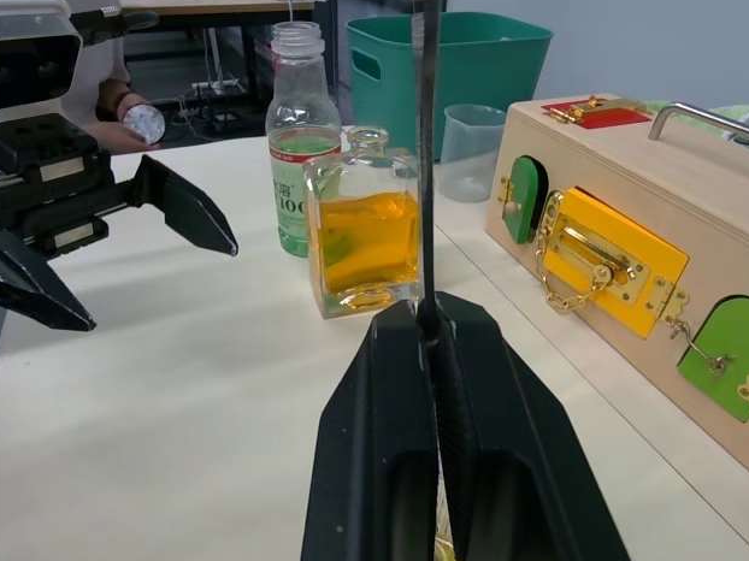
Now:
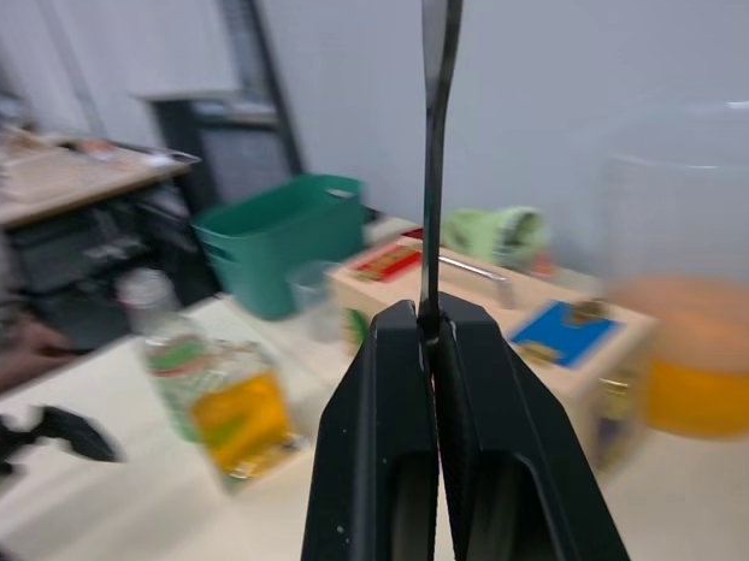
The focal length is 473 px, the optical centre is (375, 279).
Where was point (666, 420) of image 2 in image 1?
out of view
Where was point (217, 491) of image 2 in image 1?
[318, 318]
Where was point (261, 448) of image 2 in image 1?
[383, 284]
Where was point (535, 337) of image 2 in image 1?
out of view
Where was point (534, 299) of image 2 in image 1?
out of view
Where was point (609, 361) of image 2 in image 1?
out of view
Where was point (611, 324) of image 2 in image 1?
out of view
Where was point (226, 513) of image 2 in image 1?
[327, 343]
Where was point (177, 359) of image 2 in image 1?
[311, 149]
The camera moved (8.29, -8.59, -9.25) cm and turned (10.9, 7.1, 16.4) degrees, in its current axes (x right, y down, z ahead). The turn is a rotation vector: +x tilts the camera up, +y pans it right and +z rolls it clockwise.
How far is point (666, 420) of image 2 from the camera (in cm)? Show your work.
Same point in image 1: out of view, so can't triangulate
Depth: about 40.8 cm
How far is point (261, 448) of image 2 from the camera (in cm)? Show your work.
Same point in image 1: (383, 284)
Lens distortion: small
With the camera's turn undone = (383, 284) rotated by (-10.9, -7.1, -16.4) degrees = (339, 380)
Disparity in x = 339 - 261 = 78 px
Pixels from centre = 339 - 375 = -36 px
Depth = (focal length * move right - pixels from centre * move ahead) / disparity = (473 * 8.29 - (-36) * (-9.25)) / 78 = (3921.17 - 333) / 78 = 3588.17 / 78 = 46.0 cm
